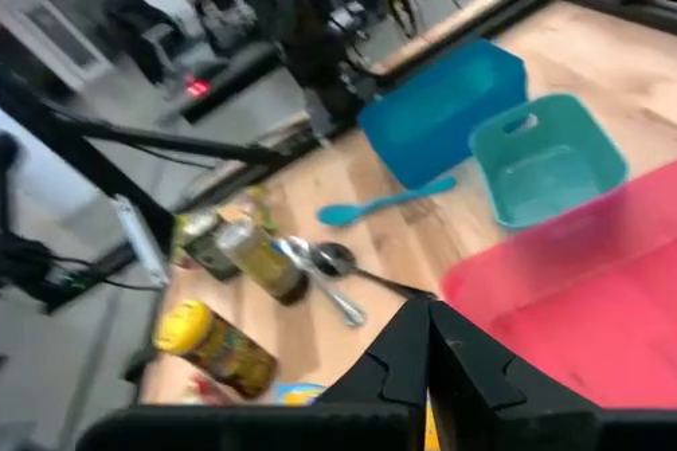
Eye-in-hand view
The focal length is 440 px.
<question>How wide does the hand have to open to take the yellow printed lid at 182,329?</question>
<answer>4.9 cm</answer>
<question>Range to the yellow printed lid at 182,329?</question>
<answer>35.8 cm</answer>
